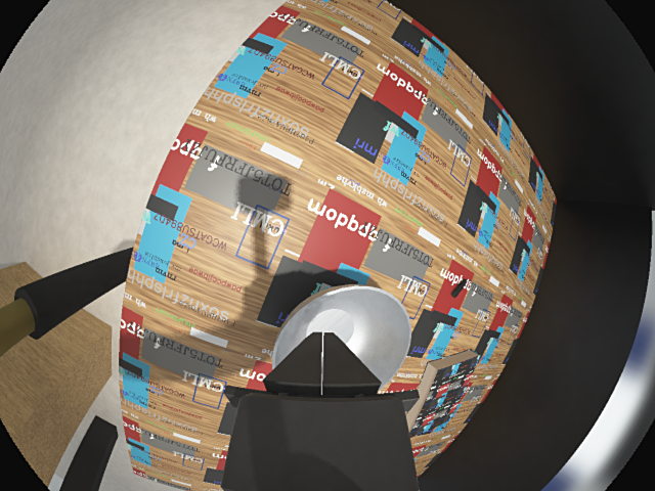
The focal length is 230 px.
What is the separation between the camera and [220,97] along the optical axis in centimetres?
21.1

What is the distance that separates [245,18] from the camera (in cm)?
67.9

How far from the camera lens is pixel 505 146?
1.214ft

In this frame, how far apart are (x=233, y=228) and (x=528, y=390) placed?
836 mm

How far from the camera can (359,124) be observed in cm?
26.7

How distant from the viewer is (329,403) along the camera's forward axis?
80 mm

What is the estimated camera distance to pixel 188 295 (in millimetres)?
231

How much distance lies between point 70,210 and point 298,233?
3.899 feet

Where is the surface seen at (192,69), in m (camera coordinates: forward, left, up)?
(0.668, 0.583, 0.764)

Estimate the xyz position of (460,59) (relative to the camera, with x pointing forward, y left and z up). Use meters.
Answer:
(0.309, -0.274, 0.384)

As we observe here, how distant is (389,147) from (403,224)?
0.351ft

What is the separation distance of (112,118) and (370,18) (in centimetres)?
108.9

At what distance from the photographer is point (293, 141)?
24.6 cm

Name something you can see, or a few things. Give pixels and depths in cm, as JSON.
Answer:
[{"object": "plug", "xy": [459, 288], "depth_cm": 34.7}, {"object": "book", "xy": [441, 391], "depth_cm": 35.2}, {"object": "bowl", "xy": [355, 323], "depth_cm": 29.7}]

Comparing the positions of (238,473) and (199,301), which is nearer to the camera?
(238,473)

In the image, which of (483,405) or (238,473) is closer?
(238,473)

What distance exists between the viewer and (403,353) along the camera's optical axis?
0.845ft
